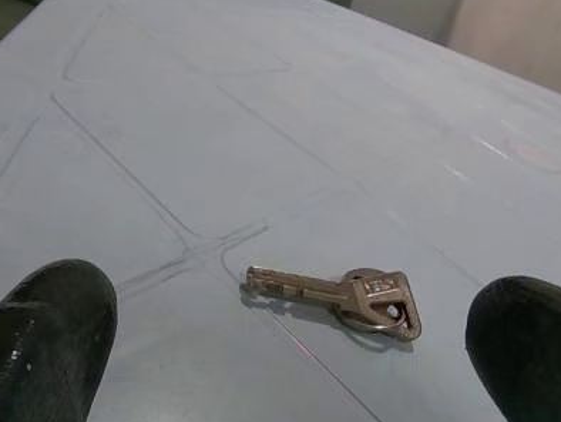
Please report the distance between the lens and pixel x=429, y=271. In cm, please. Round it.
24 centimetres

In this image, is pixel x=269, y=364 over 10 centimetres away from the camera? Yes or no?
Yes

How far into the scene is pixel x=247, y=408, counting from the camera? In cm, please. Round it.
14 centimetres

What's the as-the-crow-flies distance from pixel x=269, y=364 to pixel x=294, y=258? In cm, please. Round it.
6 centimetres

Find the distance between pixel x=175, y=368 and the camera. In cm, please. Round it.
14 centimetres

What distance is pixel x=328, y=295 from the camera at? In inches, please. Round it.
7 inches

